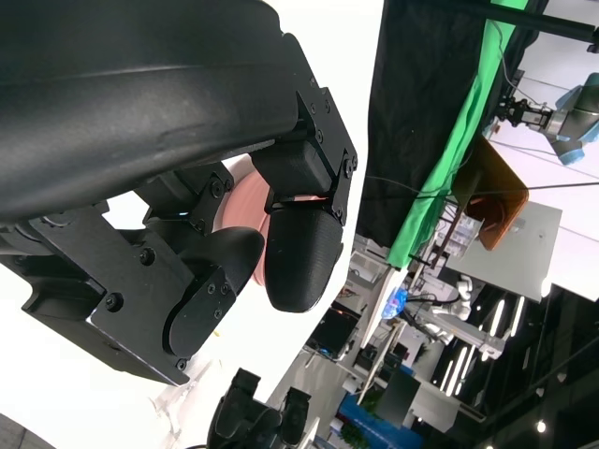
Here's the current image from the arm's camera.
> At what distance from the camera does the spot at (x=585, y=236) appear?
2.081 m
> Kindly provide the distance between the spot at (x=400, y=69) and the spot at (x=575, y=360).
4.472 m
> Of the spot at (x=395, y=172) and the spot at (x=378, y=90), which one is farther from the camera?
the spot at (x=395, y=172)
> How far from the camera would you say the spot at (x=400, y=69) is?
0.808 m
